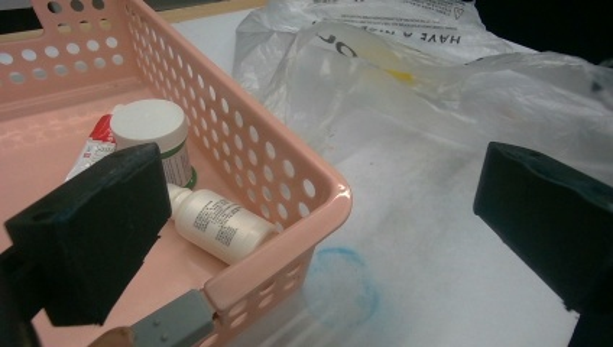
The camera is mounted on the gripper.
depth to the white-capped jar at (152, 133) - 17.3cm.
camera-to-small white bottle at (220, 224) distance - 16.5cm.
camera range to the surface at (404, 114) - 31.0cm.
